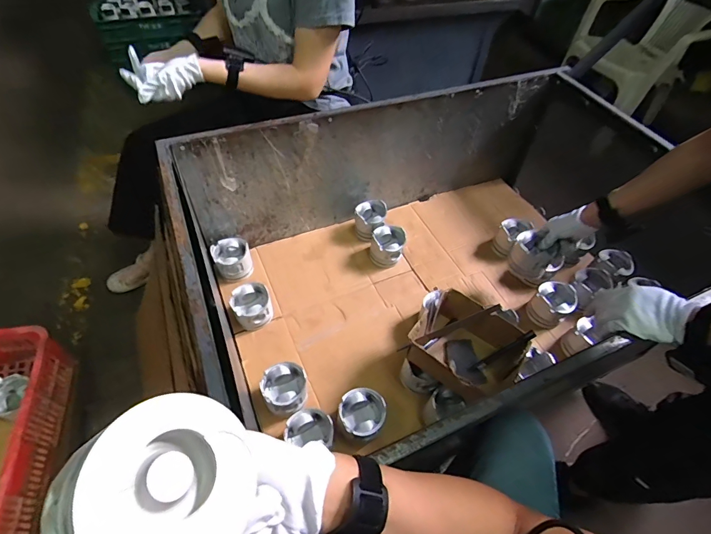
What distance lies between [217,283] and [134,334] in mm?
445

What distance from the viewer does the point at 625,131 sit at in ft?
3.168

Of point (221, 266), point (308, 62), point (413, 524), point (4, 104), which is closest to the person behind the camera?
point (413, 524)

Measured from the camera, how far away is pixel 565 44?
2.018m

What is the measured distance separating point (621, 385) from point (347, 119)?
109.0cm

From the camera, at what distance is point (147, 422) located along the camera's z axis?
0.686ft

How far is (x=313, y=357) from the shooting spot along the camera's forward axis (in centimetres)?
90.4

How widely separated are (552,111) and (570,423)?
2.949 ft

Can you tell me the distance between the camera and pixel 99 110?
6.165 feet

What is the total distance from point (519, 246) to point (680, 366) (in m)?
0.393

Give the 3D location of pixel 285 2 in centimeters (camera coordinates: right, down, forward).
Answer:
(-14.2, -53.9, 79.3)

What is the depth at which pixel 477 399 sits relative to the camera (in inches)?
29.05

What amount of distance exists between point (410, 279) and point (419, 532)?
0.781 m

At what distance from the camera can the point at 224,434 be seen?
0.760 ft

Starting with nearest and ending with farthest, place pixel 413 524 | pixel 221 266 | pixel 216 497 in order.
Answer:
1. pixel 216 497
2. pixel 413 524
3. pixel 221 266

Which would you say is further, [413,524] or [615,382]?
[615,382]

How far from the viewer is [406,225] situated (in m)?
1.189

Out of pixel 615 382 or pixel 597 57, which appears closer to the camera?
pixel 597 57

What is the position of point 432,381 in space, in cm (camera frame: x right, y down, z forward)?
(16.1, 23.9, 80.9)

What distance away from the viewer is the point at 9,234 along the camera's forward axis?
4.555 feet

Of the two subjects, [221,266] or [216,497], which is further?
[221,266]

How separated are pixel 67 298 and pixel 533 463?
4.706 feet

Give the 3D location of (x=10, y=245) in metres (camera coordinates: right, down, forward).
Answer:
(-1.221, -0.076, 1.375)
